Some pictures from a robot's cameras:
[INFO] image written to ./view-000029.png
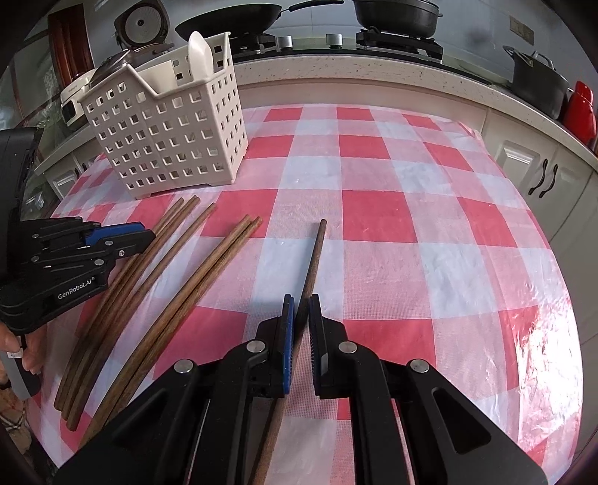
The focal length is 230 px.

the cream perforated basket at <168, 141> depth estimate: 0.170 metres
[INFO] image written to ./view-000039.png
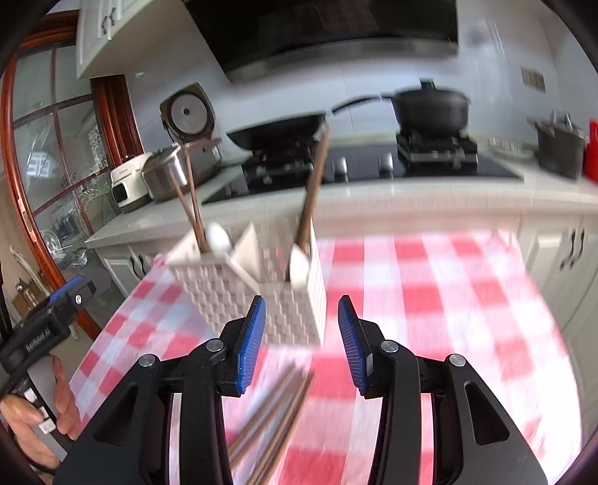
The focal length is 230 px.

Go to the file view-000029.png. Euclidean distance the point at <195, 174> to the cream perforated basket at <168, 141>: 0.044 metres
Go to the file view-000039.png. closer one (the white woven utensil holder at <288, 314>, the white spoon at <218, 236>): the white woven utensil holder
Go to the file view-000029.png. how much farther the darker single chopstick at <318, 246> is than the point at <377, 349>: 0.043 metres
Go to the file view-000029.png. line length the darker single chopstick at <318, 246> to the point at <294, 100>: 0.325 metres
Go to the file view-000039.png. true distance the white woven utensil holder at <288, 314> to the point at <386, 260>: 0.220 metres
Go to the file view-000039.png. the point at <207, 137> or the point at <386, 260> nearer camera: the point at <386, 260>
